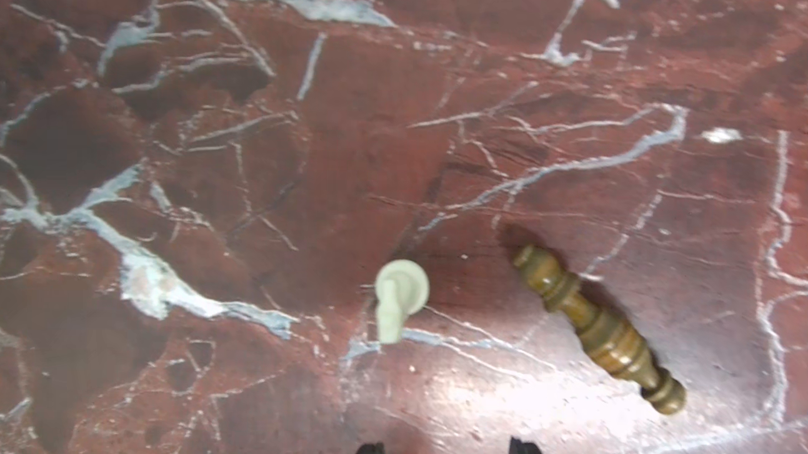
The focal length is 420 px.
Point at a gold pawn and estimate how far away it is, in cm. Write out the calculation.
Pixel: (615, 345)
Endpoints: (520, 251), (679, 409)
Apparent span = sqrt((679 - 520)^2 + (409 - 251)^2) = 224 px
Physical span ≈ 6.9 cm
Distance from the camera = focal length * physical span / apparent span = 420 * 6.9 / 224 = 12.9 cm
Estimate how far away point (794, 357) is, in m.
0.142
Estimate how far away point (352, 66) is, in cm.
13.9
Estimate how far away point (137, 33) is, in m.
0.142
